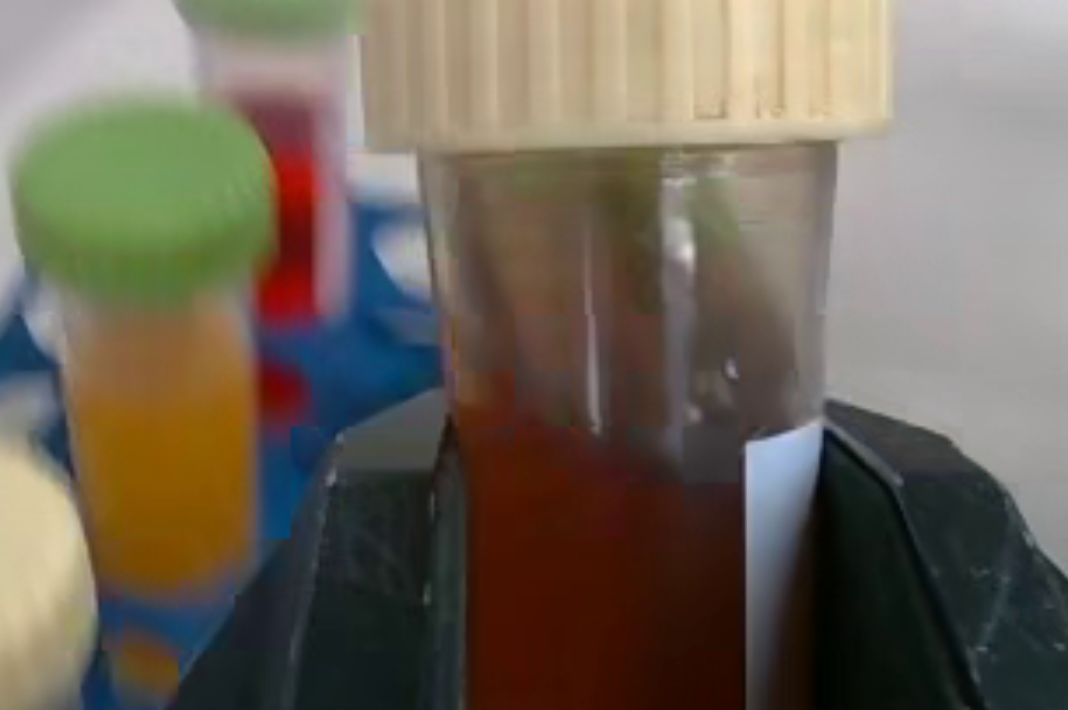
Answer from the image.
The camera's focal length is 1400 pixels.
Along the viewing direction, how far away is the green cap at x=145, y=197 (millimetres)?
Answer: 179
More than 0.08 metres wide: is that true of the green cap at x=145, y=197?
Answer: Nope
